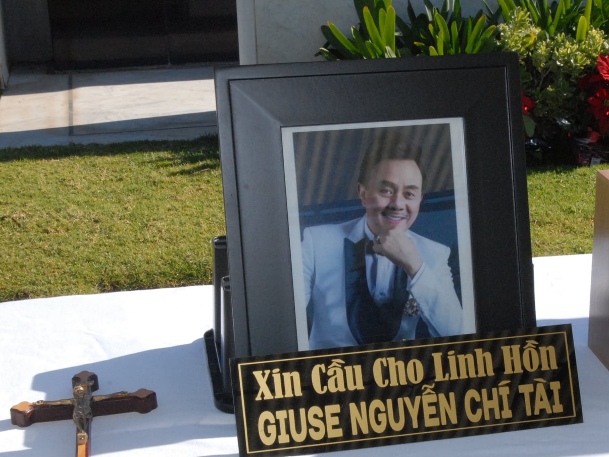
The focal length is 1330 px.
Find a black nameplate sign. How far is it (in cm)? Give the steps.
Position in the image: (407, 392)
Endpoints: (237, 411), (576, 373)
Size in the image = sqrt((576 - 237)**2 + (411 - 373)**2) = 341 px
Physical size ~ 37.3 cm
Depth = focal length * physical size / size in the image = 1330 * 37.3 / 341 = 145.5 cm
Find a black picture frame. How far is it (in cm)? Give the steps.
Position in the image: (369, 102)
Endpoints: (224, 193), (522, 154)
Size in the image = sqrt((522 - 224)**2 + (193 - 154)**2) = 301 px
Physical size ~ 33.7 cm
Depth = focal length * physical size / size in the image = 1330 * 33.7 / 301 = 148.9 cm
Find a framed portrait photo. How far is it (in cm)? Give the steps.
Position in the image: (373, 202)
Endpoints: (227, 218), (523, 183)
Size in the image = sqrt((523 - 227)**2 + (218 - 183)**2) = 298 px
Physical size ~ 33.6 cm
Depth = focal length * physical size / size in the image = 1330 * 33.6 / 298 = 150.0 cm
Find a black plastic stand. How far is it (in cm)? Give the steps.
Position in the image: (220, 333)
Endpoints: (220, 238), (224, 411)
Size in the image = sqrt((224 - 220)**2 + (411 - 238)**2) = 173 px
Physical size ~ 20.7 cm
Depth = focal length * physical size / size in the image = 1330 * 20.7 / 173 = 159.1 cm
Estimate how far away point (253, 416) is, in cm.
142.7
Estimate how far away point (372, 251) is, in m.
1.504
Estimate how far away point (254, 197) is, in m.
1.469
